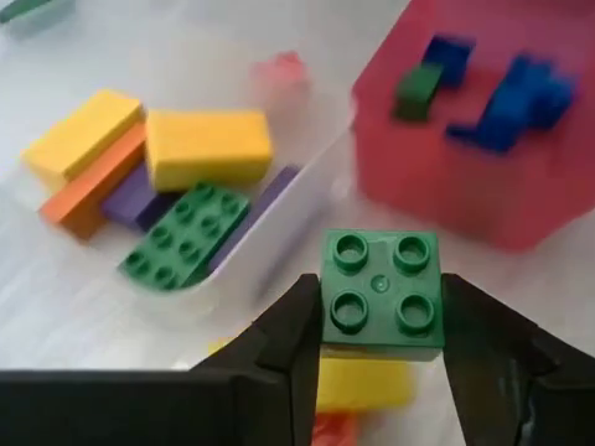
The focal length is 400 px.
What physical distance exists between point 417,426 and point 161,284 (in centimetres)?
12.6

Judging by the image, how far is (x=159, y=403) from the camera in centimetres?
3.6

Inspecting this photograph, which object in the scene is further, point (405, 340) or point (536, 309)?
point (536, 309)

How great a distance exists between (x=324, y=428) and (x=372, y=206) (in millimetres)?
123

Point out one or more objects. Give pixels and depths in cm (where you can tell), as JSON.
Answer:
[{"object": "green square four-stud brick", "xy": [383, 297], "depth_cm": 9.8}, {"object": "tub", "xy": [290, 212]}, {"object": "yellow brick", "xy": [363, 384], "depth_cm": 14.9}]

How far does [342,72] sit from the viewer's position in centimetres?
30.7

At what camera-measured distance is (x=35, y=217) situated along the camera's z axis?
0.770 feet

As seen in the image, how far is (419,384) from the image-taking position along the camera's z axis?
0.18 meters

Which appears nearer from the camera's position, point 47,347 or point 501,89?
point 47,347

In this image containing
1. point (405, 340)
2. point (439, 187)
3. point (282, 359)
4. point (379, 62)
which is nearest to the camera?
point (282, 359)

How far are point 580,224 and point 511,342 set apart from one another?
208 millimetres

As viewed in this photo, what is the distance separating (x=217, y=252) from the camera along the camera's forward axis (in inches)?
7.73

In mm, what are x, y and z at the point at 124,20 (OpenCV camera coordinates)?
(-144, -170, 349)

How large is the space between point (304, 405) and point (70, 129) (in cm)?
20.9

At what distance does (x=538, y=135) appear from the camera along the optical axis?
0.27 meters

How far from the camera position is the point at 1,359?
190mm

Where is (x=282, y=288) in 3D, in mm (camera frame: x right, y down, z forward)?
(-7, 33, 205)

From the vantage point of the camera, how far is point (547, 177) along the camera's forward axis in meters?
0.16
